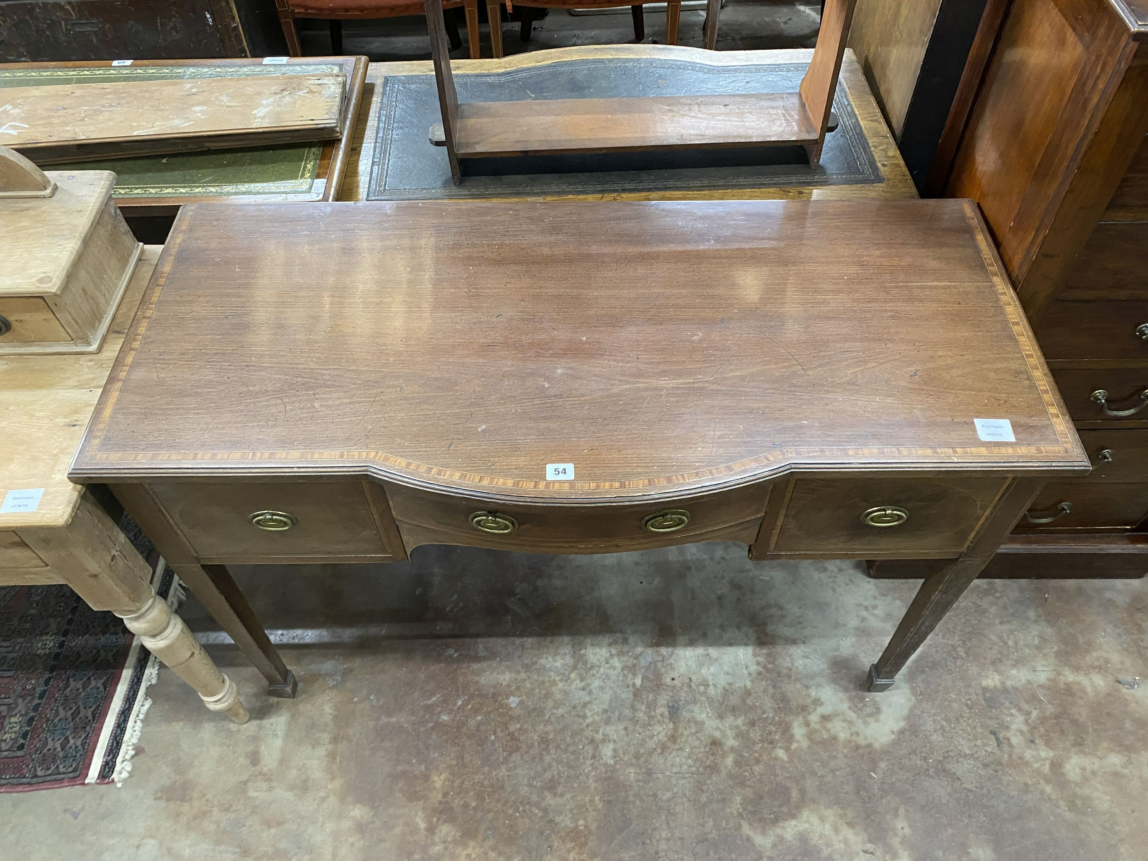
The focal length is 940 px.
### narrower than 0.028 metres, the turned table leg at (131, 597)?
Nope

### Check the length of the central bow front drawer at (573, 521). I need it in meters.
0.49 metres

### What is the distance between the camera and the central bow front drawer at (573, 521) (meters)?
1.27 metres

